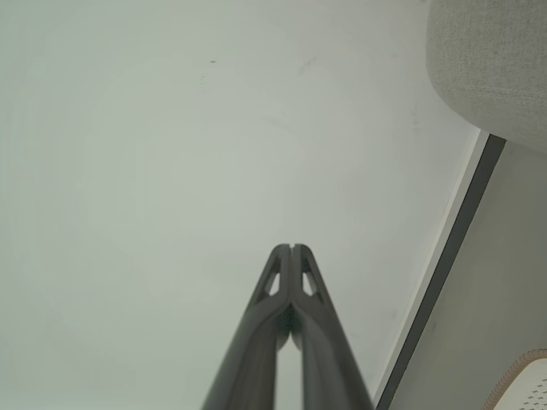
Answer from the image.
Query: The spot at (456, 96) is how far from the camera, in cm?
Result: That's 31.7cm.
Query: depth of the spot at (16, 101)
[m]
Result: Looks like 0.591m.
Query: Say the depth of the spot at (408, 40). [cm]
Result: The depth is 56.3cm.
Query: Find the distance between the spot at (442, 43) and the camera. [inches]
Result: 12.3in from the camera.
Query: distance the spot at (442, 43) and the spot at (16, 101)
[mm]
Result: It comes to 683mm.
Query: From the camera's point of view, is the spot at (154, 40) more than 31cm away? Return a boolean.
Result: True
